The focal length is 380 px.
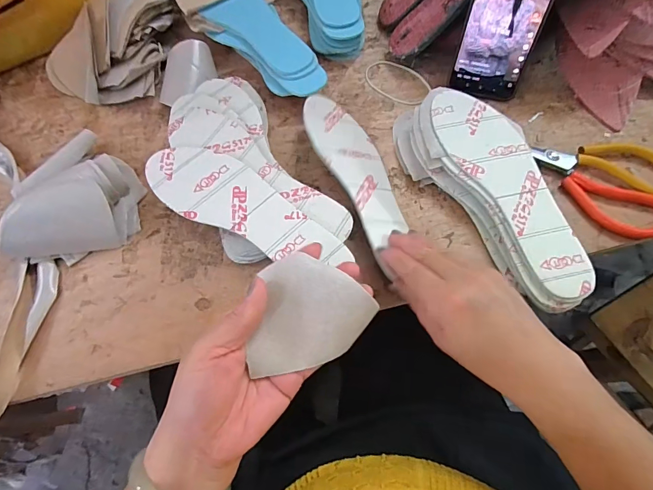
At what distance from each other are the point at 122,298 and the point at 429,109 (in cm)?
35.8

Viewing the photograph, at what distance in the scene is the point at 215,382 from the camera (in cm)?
23.6

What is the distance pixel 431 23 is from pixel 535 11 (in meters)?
0.105

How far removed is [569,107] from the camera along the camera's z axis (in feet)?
1.435

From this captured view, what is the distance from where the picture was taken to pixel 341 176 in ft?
1.236

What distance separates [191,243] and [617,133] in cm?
47.5

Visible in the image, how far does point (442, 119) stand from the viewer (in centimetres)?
38.9

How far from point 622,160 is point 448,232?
0.691 feet

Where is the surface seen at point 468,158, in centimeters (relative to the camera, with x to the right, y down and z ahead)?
(13.9, -8.5, 37.3)

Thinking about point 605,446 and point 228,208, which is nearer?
point 605,446

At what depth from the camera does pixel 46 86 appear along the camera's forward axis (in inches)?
19.38

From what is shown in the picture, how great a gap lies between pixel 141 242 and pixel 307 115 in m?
0.215

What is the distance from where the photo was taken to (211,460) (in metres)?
0.247

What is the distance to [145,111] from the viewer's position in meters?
0.463

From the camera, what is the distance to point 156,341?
13.65 inches

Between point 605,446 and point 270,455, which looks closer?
point 605,446

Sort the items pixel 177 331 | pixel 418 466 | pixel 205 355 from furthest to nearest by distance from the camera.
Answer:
pixel 177 331 > pixel 418 466 > pixel 205 355

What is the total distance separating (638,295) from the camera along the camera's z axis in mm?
611

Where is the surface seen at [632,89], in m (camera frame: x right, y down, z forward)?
(0.342, -0.174, 0.428)

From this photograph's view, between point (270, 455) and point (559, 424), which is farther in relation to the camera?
point (270, 455)

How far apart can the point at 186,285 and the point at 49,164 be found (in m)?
0.203

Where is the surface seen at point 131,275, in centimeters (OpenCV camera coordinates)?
(-19.2, 3.0, 37.5)

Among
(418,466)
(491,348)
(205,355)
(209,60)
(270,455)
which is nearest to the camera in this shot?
(205,355)
